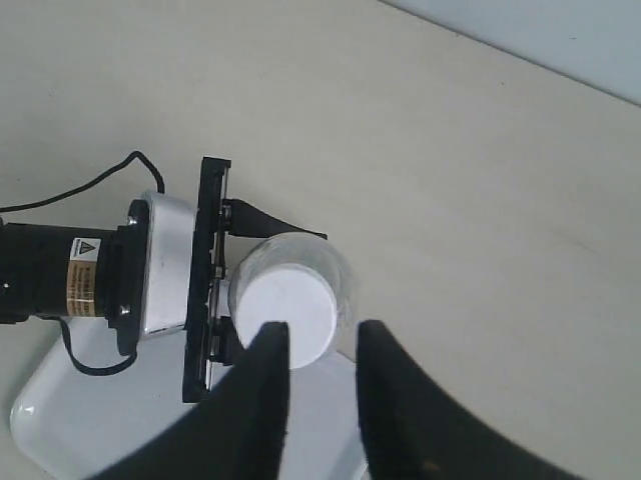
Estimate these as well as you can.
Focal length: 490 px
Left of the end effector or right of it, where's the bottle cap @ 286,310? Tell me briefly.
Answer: Easy: left.
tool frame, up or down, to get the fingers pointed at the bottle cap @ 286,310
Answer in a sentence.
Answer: It's down.
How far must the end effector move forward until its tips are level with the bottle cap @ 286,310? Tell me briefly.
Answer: 6 cm more.
